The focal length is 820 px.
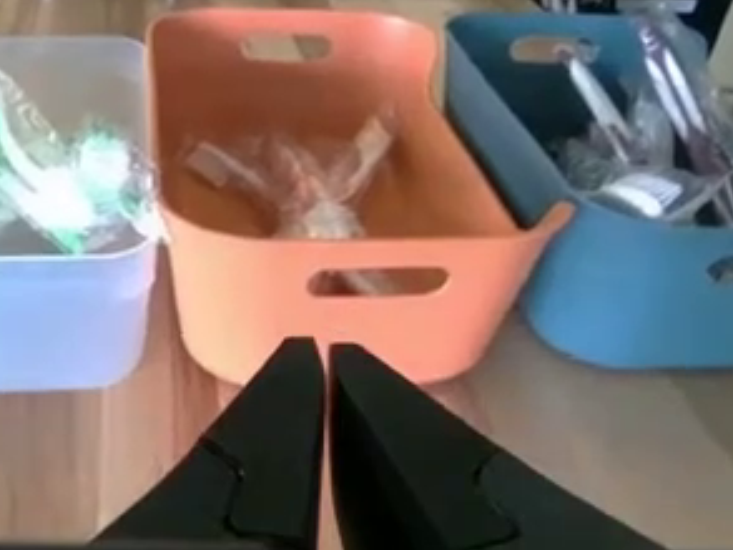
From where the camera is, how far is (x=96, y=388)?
0.957 feet

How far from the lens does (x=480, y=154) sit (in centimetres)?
37.6

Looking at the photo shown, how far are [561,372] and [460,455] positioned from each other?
0.276m

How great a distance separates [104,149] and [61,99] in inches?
6.91

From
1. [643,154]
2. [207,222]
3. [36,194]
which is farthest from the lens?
[643,154]

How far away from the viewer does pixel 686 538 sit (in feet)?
0.936

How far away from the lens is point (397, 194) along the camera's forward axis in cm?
41.6

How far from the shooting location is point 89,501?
25.3cm

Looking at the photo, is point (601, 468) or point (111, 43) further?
point (111, 43)

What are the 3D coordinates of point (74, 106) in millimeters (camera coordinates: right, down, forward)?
(-148, -85, 391)

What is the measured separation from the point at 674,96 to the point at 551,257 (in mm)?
162

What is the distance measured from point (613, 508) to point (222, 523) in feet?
0.836

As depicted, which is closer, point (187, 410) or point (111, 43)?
point (187, 410)

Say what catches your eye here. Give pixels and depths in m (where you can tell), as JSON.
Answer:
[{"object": "orange bin", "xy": [222, 219]}, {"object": "grey bin", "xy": [696, 282], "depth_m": 0.313}]

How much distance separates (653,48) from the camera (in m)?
0.453

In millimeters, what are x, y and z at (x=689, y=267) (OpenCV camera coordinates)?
(112, -3, 305)

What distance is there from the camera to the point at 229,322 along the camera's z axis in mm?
267

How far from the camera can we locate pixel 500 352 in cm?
34.5
